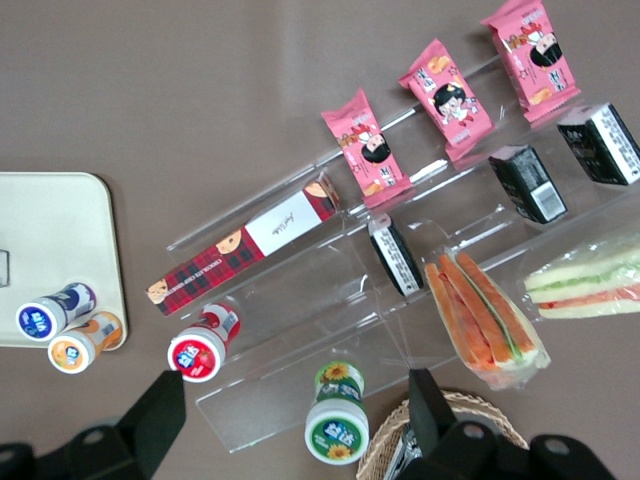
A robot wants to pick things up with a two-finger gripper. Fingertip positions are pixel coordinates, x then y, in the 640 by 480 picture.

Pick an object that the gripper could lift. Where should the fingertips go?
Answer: [[408, 123], [479, 83]]

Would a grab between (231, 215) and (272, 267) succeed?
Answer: Yes

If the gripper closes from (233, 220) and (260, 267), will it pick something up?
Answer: Yes

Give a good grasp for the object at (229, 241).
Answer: [[228, 223], [259, 268]]

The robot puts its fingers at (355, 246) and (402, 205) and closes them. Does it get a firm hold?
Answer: Yes

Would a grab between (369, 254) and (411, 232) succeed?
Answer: Yes

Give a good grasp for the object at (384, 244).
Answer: [[376, 270], [410, 231]]

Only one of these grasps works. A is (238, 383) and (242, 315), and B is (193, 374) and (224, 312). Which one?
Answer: B

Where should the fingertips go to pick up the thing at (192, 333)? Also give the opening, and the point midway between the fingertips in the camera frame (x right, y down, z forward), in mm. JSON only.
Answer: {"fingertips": [[176, 320], [235, 362]], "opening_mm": 77, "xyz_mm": [-128, 109, 414]}

